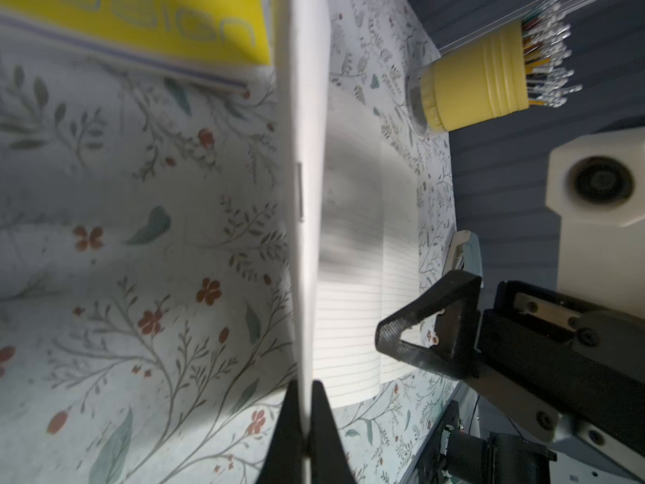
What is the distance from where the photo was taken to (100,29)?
0.373 ft

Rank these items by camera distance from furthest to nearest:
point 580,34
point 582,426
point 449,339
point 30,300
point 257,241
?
1. point 580,34
2. point 257,241
3. point 449,339
4. point 582,426
5. point 30,300

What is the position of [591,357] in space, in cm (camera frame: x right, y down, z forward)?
(11.8, 4.8, 12.7)

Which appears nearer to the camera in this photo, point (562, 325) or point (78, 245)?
point (78, 245)

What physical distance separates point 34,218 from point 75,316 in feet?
0.14

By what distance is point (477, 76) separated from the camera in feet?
1.33

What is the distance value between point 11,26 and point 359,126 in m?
0.28

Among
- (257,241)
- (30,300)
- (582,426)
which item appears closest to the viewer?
(30,300)

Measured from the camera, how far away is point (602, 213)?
11.3 cm

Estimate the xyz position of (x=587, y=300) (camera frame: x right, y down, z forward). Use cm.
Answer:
(13.1, 2.7, 14.3)

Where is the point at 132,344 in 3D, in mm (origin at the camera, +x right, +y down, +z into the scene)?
(-98, 49, 134)

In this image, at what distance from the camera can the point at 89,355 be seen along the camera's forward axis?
0.12 meters

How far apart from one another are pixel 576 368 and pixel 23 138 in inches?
10.34

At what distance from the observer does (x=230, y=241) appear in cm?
18.3

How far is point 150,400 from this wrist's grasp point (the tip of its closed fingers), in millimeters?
100

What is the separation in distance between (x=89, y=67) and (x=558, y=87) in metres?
0.50

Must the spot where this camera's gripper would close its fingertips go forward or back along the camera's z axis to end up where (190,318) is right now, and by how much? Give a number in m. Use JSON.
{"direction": "forward", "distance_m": 0.063}

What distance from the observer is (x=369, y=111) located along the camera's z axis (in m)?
0.35

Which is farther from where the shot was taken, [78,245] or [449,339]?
[449,339]

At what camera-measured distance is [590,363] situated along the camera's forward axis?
127 mm

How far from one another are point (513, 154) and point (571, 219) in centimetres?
66.6

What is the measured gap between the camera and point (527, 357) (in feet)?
0.50

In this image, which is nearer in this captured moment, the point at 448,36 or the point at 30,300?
the point at 30,300

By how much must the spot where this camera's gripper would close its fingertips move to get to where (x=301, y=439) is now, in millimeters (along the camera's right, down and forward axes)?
(1, -2, -24)

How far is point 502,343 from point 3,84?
269mm

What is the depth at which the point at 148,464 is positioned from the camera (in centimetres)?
13.6

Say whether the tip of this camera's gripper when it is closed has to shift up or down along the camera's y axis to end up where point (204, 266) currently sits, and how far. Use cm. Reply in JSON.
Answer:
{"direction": "up", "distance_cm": 3.6}
